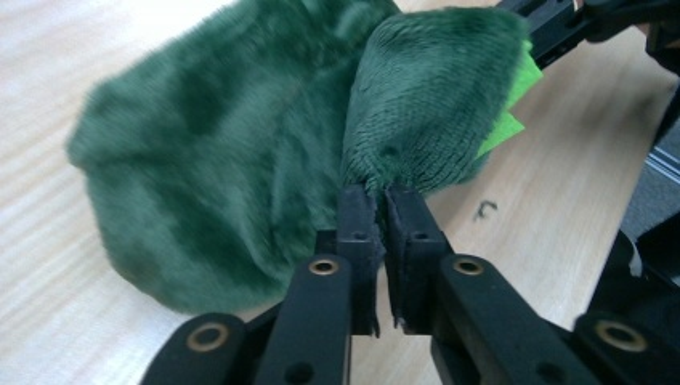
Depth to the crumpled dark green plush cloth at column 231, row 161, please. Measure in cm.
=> 13.3
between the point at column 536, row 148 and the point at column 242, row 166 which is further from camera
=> point at column 536, row 148
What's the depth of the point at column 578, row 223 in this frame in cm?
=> 19.0
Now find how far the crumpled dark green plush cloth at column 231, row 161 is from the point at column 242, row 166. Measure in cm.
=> 0.5
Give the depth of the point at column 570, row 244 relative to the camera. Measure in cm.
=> 18.4
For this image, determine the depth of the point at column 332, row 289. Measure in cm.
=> 6.4
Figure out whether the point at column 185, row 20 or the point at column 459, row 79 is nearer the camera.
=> point at column 459, row 79
